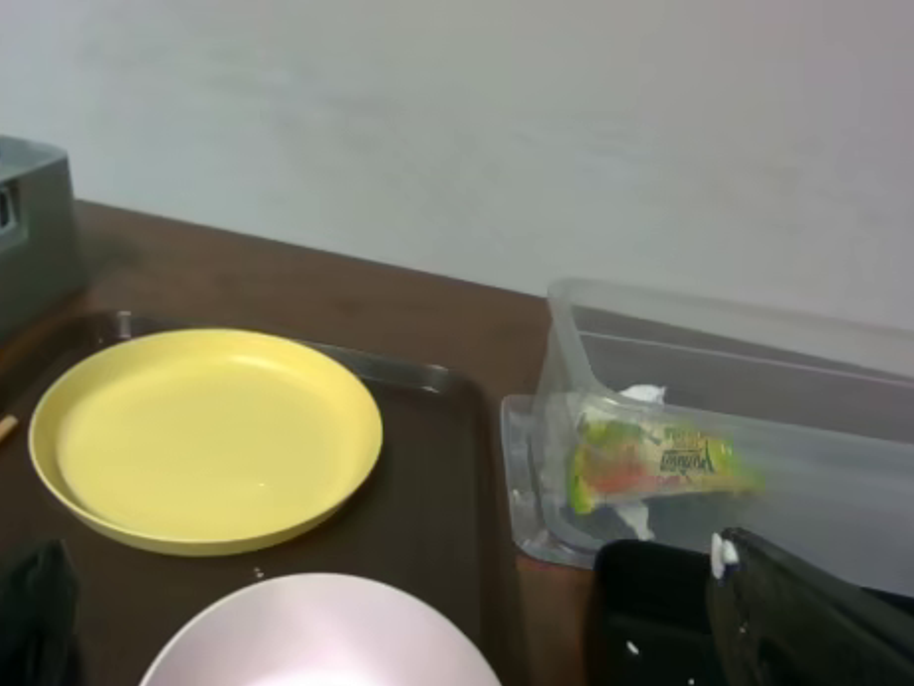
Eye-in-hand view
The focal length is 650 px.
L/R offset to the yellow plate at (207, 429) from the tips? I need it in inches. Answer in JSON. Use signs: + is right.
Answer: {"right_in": -4.0}
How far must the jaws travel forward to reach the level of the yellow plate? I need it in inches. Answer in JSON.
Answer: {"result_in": 9.7}
